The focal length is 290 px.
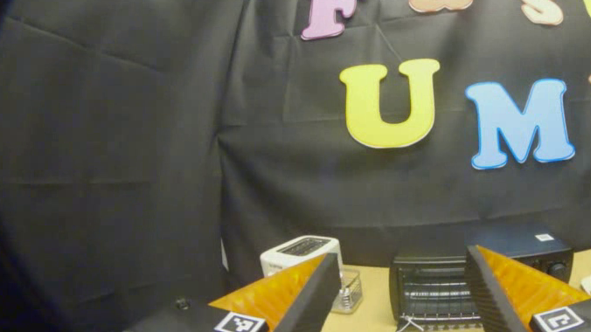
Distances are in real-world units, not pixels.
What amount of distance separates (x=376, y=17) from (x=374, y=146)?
61.3 centimetres

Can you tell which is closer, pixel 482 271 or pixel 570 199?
pixel 482 271

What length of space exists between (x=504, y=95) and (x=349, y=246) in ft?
2.624

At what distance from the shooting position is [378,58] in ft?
3.019

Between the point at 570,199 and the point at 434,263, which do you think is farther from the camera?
the point at 570,199

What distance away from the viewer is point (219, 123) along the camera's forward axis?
3.724 feet

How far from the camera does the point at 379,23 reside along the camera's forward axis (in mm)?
938

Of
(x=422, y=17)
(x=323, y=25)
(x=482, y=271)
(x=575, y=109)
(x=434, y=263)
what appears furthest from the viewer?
(x=323, y=25)

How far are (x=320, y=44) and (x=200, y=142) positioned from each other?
647mm

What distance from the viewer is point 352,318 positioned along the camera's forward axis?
0.590m

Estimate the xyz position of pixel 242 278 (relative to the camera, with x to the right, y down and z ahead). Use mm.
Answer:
(-269, 548, 1129)

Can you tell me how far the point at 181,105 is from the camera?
95.6 centimetres

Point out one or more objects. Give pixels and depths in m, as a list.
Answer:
- open oven (482, 281): 0.095 m

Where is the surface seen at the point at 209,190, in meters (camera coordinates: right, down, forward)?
(-0.334, 0.113, 1.036)

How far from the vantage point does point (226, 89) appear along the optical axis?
1.148 metres

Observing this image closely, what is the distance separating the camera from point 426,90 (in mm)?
820

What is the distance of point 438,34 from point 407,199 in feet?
2.287

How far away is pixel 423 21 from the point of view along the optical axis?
2.791 feet
